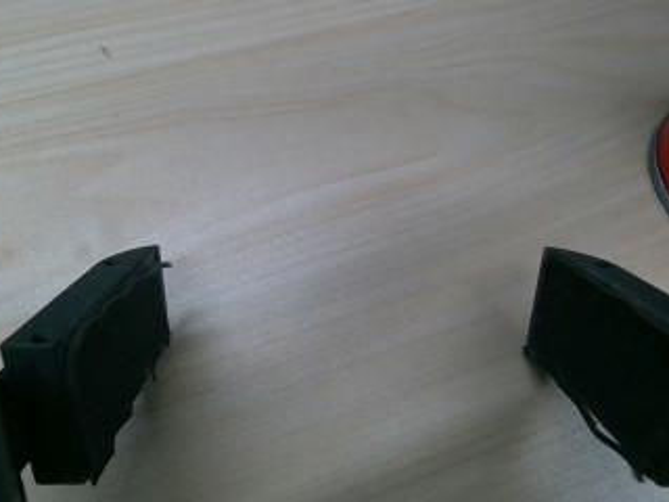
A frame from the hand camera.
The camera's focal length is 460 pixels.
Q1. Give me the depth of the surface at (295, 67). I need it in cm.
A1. 14 cm

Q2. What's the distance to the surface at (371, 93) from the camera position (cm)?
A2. 14 cm

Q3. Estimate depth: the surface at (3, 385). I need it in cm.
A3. 6 cm

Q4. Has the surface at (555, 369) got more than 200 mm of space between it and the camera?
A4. No

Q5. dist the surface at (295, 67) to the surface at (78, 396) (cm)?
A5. 12 cm

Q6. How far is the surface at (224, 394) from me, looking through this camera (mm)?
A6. 96 mm

